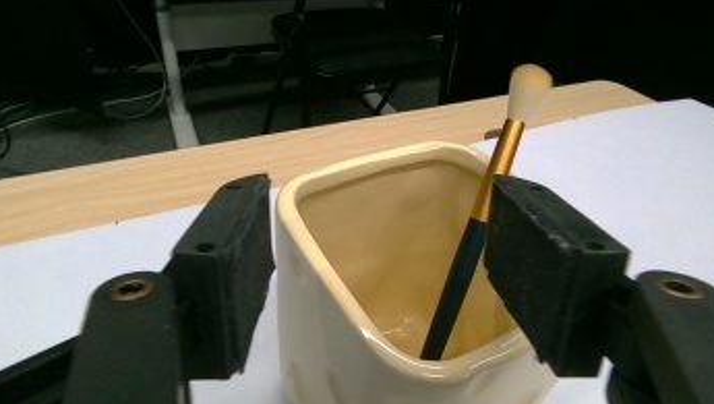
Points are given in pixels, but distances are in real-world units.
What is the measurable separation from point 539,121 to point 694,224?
18.4 cm

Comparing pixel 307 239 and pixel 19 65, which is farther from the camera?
pixel 19 65

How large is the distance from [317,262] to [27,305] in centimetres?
19.5

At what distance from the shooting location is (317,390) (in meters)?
0.14

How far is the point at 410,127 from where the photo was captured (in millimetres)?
437

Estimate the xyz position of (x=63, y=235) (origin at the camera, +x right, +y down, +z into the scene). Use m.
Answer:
(-0.176, 0.020, 0.266)

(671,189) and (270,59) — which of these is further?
(270,59)

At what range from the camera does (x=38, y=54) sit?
1.40 meters

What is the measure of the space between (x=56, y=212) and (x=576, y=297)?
1.100 ft

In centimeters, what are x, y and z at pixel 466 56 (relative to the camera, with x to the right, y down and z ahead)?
(32.6, -43.1, 134.7)

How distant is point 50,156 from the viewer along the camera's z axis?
136.4 cm

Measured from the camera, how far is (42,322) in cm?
21.9

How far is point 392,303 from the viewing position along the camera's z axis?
209 mm

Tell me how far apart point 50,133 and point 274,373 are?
5.291 feet

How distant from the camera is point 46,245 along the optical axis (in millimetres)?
258

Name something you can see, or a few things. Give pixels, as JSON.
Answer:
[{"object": "makeup brush", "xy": [481, 214]}]

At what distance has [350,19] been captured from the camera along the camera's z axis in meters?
1.28

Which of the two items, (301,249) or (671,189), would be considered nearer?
(301,249)
